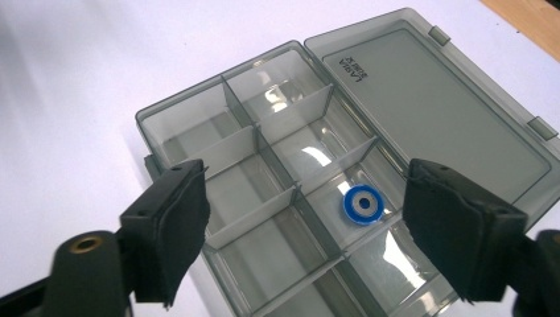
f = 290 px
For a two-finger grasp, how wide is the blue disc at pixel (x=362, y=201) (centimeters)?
2.8 centimeters
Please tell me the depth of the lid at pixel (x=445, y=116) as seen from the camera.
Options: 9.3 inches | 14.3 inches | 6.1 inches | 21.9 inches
9.3 inches
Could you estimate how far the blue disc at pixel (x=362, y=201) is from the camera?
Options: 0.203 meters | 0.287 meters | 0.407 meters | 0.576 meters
0.203 meters
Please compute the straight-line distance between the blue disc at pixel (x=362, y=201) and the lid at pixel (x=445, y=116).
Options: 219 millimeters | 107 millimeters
107 millimeters
